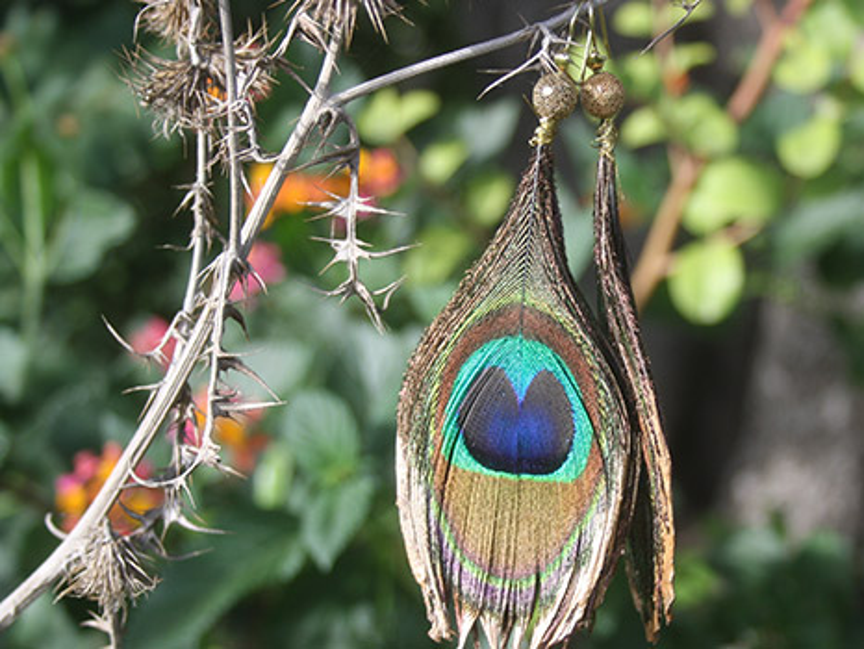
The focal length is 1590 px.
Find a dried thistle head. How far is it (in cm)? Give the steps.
Position in the image: (201, 82)
Endpoints: (138, 97), (275, 62)
Size in pixels = sqrt((275 - 138)**2 + (97 - 62)**2) = 141 px
Real size ~ 1.9 cm
Depth = focal length * real size / size in pixels = 1590 * 1.9 / 141 = 21.4 cm
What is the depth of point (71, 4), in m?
0.547
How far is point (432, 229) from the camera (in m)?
0.434
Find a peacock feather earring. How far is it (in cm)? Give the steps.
Position in the image: (633, 373)
Endpoints: (594, 62), (655, 640)
Size in pixels = sqrt((655 - 594)**2 + (640 - 62)**2) = 581 px
Real size ~ 7.3 cm
Depth = focal length * real size / size in pixels = 1590 * 7.3 / 581 = 20.0 cm
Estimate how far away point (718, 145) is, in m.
0.416
